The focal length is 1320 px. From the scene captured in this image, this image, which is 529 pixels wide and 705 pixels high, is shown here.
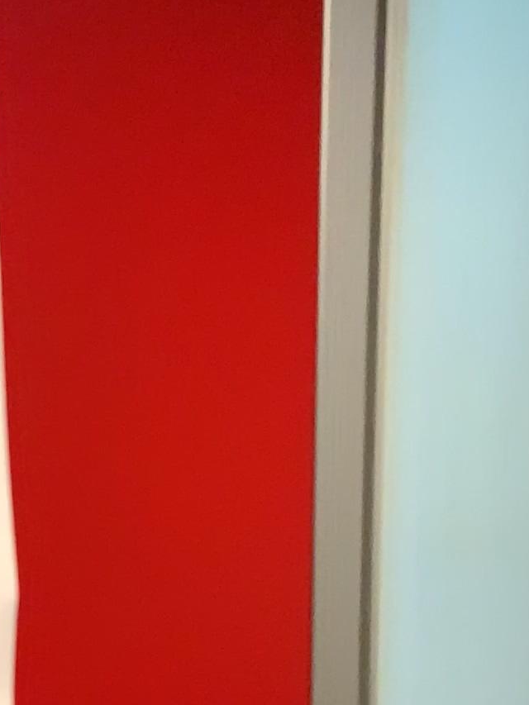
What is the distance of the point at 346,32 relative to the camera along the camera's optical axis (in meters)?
0.94

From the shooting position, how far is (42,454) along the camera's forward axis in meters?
0.80

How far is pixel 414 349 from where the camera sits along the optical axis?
1021 mm

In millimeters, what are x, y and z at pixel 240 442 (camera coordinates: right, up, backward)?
(-16, -62, -908)

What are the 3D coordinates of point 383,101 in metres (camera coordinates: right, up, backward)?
(0.08, 0.18, -0.97)

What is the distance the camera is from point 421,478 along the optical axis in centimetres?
104

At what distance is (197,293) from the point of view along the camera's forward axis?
870mm

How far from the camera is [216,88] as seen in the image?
2.83ft

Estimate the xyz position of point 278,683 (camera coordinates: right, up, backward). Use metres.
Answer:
(0.01, -0.24, -0.95)

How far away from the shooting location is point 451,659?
1095 millimetres

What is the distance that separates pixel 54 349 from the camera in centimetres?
80

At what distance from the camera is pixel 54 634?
821 mm
